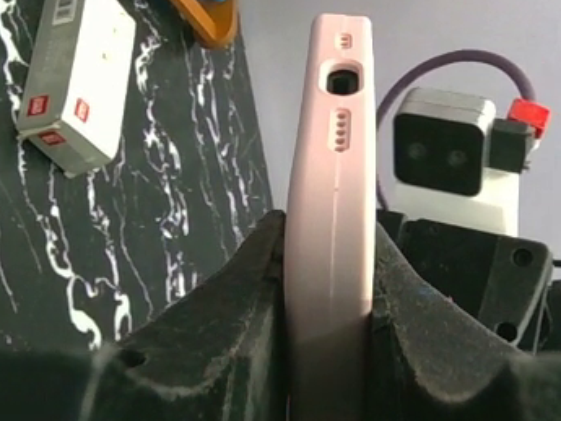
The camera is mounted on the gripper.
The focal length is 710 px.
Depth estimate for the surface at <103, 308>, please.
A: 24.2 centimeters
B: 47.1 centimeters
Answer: B
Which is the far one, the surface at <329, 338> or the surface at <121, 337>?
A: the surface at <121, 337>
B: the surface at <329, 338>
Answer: A
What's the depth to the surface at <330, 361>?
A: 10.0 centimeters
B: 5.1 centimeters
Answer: A
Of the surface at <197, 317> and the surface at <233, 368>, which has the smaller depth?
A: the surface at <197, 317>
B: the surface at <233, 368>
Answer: B
